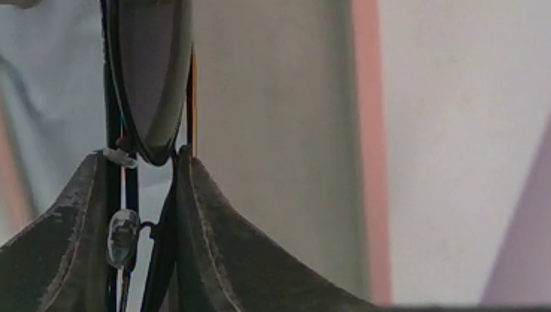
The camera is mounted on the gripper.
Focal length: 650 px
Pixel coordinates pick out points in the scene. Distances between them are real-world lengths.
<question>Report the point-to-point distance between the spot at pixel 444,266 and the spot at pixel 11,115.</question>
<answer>About 38.8 cm.</answer>
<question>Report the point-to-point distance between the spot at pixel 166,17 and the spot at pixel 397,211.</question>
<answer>About 30.3 cm.</answer>
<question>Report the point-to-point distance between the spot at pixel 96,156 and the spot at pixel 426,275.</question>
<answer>About 38.2 cm.</answer>
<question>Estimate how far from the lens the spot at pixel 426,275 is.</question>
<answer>About 47.8 cm.</answer>
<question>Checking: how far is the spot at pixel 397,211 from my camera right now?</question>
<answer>About 42.0 cm.</answer>
